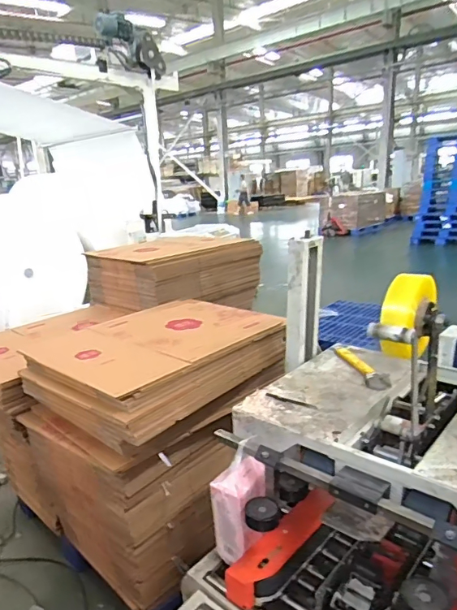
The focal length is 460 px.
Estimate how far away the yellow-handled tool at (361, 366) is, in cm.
128.3
